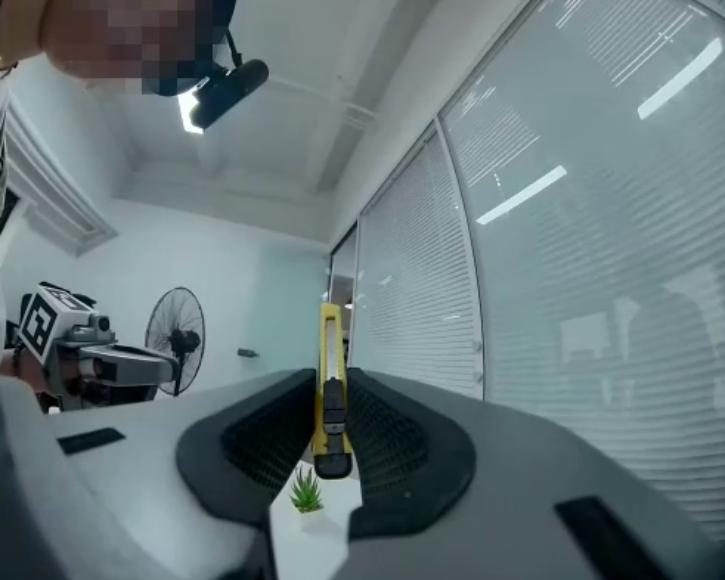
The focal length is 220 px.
Checking: how far is the spot at pixel (396, 171) from my camera right now?
Answer: Approximately 144 cm.
The spot at pixel (191, 334) vs the spot at pixel (253, 332), which is nearer the lens?
Answer: The spot at pixel (191, 334).
What depth would a depth sensor at the camera report for the spot at pixel (152, 242)?
Answer: Approximately 187 cm.
Estimate how far from the lens the spot at pixel (421, 362) is.
Answer: Approximately 97 cm.
Tell me the distance between the spot at pixel (421, 362) and the spot at pixel (477, 132).
Answer: Approximately 103 cm.
